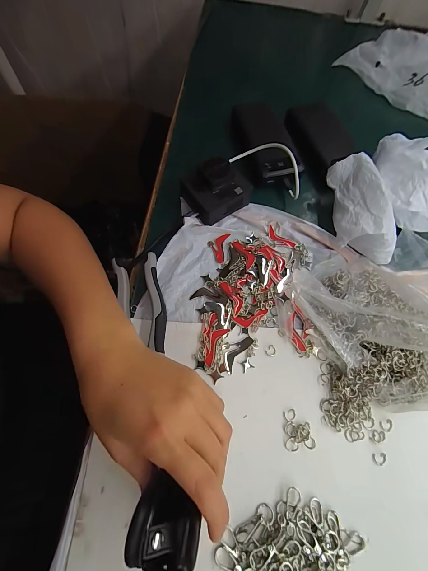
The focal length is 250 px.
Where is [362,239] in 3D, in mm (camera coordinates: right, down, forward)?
(175, -55, 298)

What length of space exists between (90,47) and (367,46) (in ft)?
2.807

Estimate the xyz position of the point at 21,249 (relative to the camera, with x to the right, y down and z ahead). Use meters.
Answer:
(-0.191, -0.036, 0.251)

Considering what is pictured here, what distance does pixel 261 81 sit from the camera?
75.2 centimetres

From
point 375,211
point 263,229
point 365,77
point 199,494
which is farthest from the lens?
point 365,77

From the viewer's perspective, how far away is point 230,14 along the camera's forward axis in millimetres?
580

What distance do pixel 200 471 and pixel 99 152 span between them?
969 mm

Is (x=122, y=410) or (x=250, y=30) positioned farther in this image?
(x=250, y=30)

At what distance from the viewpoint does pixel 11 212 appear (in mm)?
257

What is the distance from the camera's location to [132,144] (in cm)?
81.5

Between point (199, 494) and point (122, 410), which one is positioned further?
point (122, 410)

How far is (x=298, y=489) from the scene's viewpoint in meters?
0.241

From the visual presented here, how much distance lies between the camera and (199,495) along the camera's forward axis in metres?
0.145

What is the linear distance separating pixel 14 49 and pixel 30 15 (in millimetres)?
130

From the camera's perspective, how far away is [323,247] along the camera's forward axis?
0.344 m

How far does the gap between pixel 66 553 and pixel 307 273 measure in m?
0.367

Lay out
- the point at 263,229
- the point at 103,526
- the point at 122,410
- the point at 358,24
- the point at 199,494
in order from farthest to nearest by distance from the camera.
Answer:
the point at 358,24 > the point at 263,229 > the point at 103,526 > the point at 122,410 > the point at 199,494

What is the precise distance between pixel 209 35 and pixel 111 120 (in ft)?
1.153

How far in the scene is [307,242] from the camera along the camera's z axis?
1.141ft

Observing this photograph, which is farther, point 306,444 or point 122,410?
point 306,444

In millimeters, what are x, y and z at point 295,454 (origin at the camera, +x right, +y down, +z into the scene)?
(82, 170, 255)

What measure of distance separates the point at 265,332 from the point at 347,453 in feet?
0.476

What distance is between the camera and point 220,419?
19.8 centimetres
